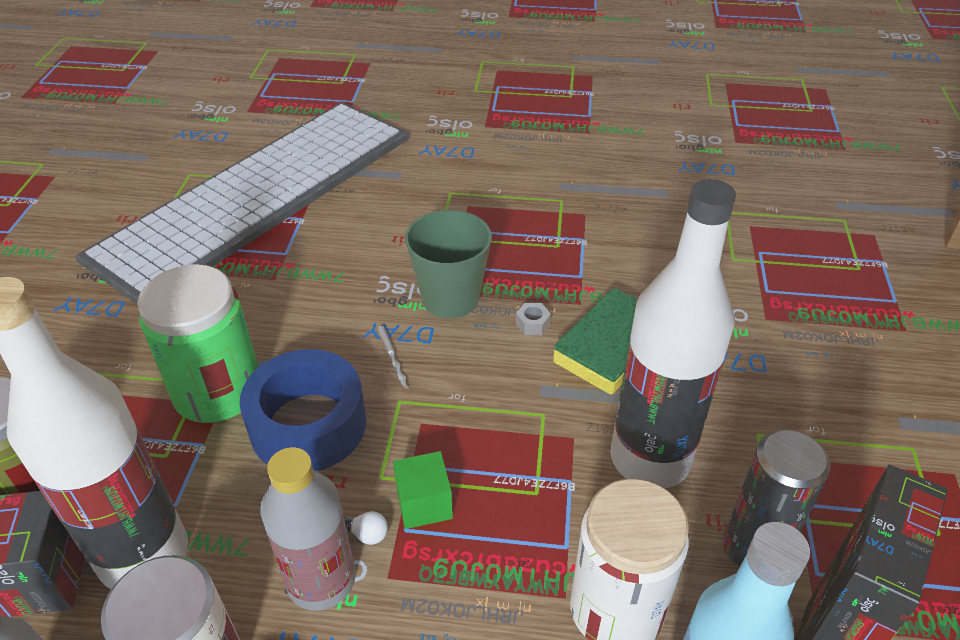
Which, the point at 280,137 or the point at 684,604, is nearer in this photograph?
the point at 684,604

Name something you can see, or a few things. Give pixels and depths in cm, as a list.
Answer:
- box (878,563): 49.0 cm
- bulb (367,527): 70.1 cm

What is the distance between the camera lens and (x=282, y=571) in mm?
648

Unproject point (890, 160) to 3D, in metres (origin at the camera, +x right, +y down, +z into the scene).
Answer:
(0.550, -0.214, 1.123)

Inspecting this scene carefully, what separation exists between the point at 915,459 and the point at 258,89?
100.2 centimetres

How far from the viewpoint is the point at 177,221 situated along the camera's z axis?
101.1 cm

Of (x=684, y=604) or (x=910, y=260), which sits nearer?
(x=684, y=604)

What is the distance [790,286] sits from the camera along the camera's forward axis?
947 mm

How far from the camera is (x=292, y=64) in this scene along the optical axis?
4.314ft

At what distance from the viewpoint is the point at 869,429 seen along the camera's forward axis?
80.4 cm

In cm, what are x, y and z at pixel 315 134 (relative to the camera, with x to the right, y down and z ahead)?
(-22.4, -25.3, 114.2)

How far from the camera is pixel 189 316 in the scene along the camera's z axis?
2.375ft

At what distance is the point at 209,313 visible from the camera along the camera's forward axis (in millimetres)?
726

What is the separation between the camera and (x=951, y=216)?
103.7cm

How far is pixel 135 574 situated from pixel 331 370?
27.0 centimetres

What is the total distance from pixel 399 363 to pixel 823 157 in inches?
26.09

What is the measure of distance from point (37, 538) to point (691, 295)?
1.717 ft
